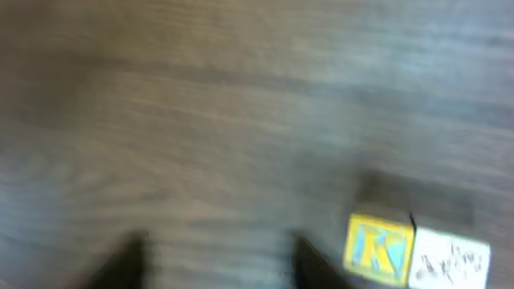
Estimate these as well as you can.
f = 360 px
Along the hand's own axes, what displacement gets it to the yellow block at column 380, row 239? 0.081 metres to the right, 0.059 metres down, 0.066 metres forward
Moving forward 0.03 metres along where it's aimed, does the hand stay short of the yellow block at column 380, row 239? Yes
